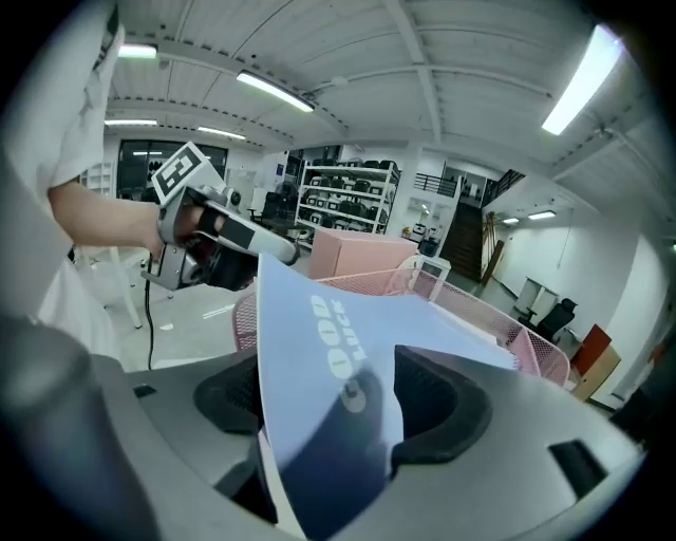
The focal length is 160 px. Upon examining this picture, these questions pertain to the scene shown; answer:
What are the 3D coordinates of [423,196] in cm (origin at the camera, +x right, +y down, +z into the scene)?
(402.7, -331.8, 650.1)

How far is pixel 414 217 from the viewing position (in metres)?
7.207

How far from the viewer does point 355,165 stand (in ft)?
9.056

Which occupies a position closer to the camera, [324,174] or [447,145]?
[447,145]

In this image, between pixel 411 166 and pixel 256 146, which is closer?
pixel 411 166

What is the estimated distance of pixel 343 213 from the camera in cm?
300.6

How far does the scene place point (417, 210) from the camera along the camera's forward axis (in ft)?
23.164

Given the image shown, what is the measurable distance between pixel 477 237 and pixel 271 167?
7874 millimetres

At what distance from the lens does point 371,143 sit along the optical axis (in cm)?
283.8

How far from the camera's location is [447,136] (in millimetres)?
1900

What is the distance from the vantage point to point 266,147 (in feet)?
14.882

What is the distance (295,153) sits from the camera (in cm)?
582.3

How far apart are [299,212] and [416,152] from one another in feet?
9.412

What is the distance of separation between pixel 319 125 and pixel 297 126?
61.7cm

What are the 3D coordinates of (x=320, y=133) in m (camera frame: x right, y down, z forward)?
(-0.383, -3.326, 3.269)

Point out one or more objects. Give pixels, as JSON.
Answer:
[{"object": "thin notebook", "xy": [327, 349]}]

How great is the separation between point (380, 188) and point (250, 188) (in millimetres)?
4684

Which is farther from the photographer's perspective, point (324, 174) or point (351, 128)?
point (324, 174)
